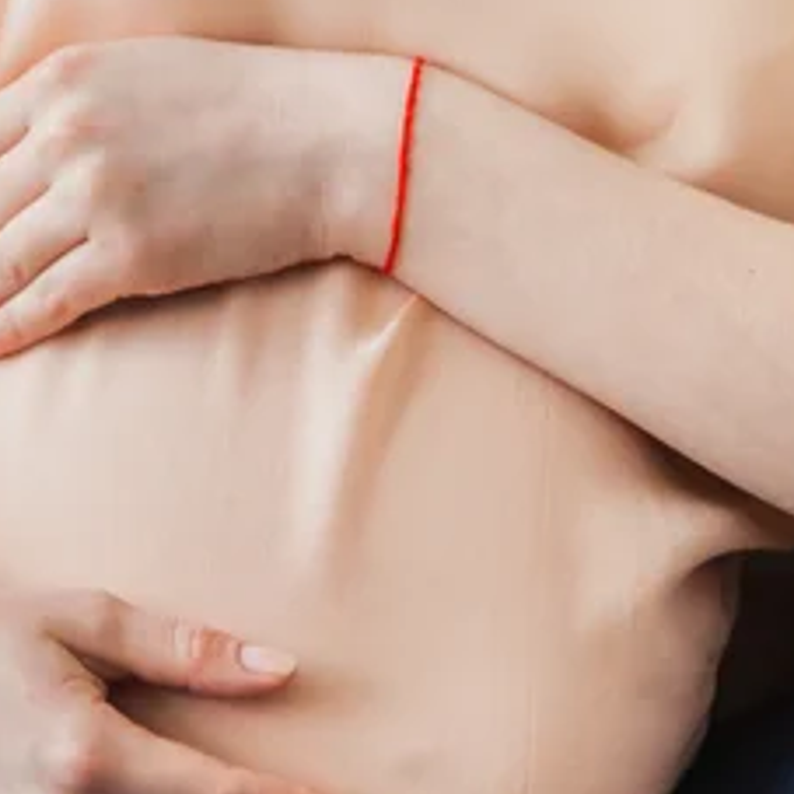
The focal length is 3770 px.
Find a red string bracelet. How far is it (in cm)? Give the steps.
Pixel: (403, 162)
Endpoints: (390, 271), (417, 57)
Span in pixels = √((417 − 390)² + (271 − 57)²) = 216 px
True span ≈ 5.9 cm
Depth = focal length × true span ÷ span in pixels = 3770 × 5.9 ÷ 216 = 103.0 cm
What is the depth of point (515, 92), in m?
1.06
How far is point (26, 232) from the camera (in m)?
1.03
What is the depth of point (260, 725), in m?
1.00
